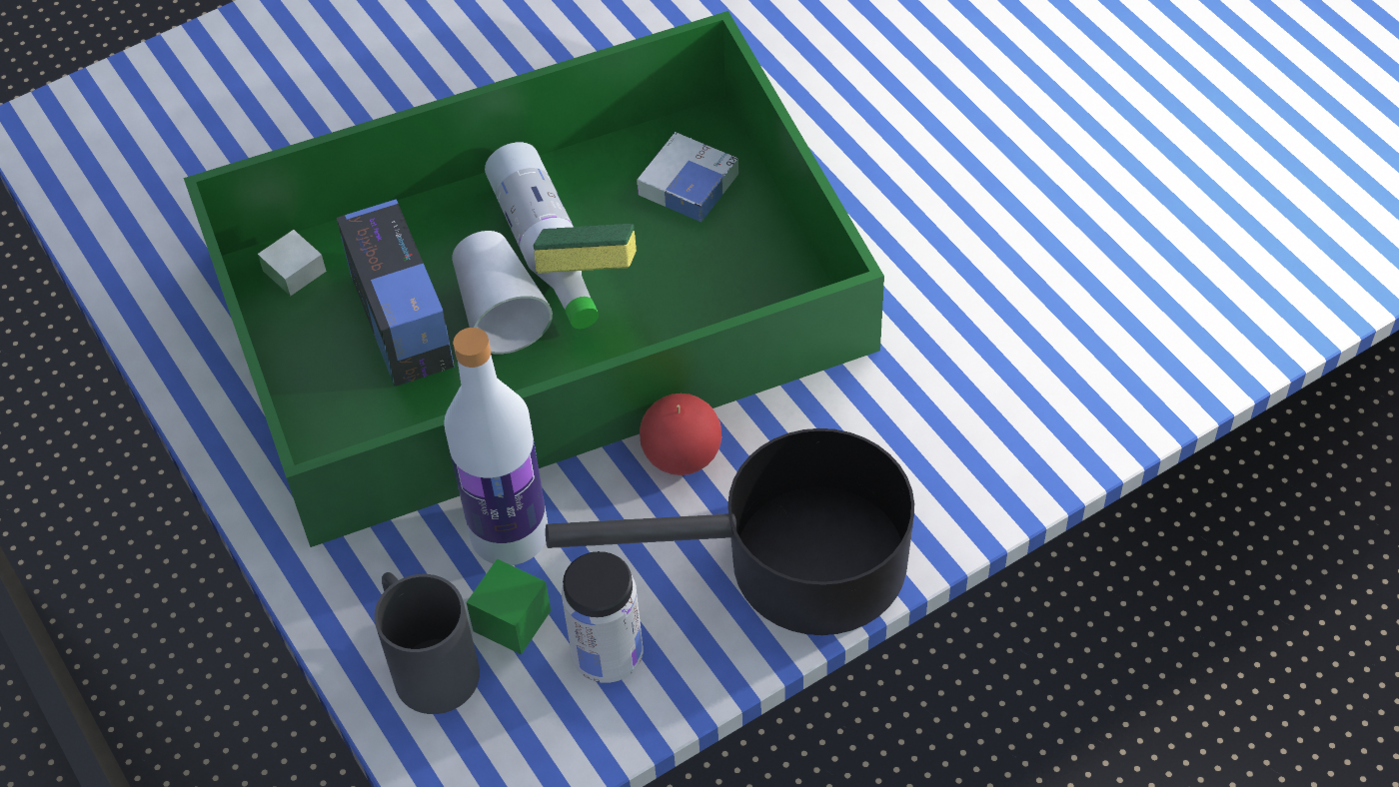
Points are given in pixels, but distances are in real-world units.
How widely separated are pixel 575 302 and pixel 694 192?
0.20 metres

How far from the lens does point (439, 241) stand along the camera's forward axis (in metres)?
2.27

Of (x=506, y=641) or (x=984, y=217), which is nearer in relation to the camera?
(x=506, y=641)

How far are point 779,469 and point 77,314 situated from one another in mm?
1678

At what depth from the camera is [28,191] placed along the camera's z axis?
2.33m

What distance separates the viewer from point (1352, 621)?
2922 mm

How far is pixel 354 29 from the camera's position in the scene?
2463 millimetres

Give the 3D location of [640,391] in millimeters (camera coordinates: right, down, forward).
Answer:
(-57, -2, 2057)

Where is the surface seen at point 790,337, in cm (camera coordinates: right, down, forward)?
(8.9, -5.5, 208.4)

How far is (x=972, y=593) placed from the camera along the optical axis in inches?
116.92

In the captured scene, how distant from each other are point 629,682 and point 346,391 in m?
0.45

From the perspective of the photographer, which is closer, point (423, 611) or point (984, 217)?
point (423, 611)

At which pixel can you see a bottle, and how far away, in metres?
(535, 214), 2.204 metres

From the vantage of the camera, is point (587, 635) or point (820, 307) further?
point (820, 307)

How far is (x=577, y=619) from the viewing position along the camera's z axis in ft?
6.11

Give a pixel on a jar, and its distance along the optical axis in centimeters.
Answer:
(602, 616), 185.2 centimeters

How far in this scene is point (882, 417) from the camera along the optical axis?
2.11 metres

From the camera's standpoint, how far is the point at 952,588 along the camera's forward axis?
2003 millimetres

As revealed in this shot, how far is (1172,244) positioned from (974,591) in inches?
34.05
